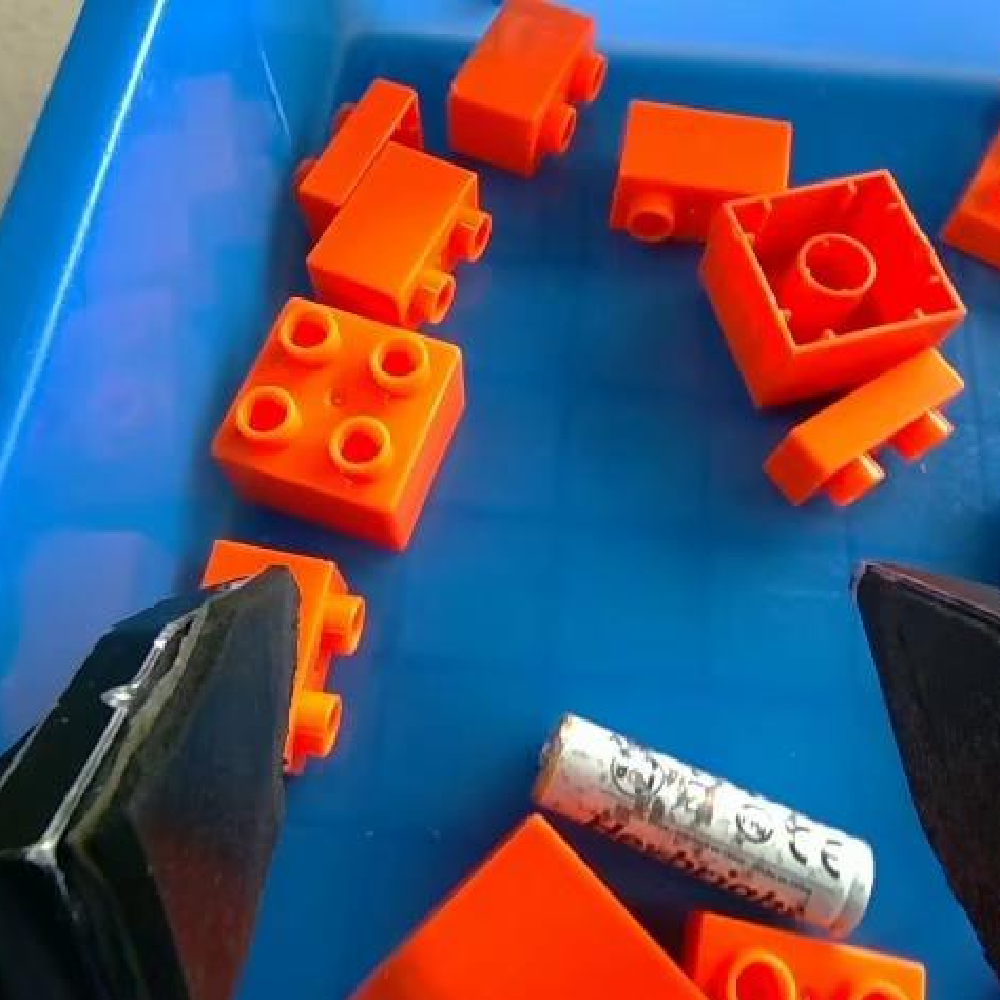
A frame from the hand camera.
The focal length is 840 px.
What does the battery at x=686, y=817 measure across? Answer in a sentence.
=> Edge to edge, the battery at x=686, y=817 spans 0.5 inches.
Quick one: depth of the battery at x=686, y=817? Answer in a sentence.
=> The depth of the battery at x=686, y=817 is 4.5 inches.
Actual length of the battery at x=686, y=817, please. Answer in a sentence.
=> Based on the photo, the length of the battery at x=686, y=817 is estimated at 1.9 inches.
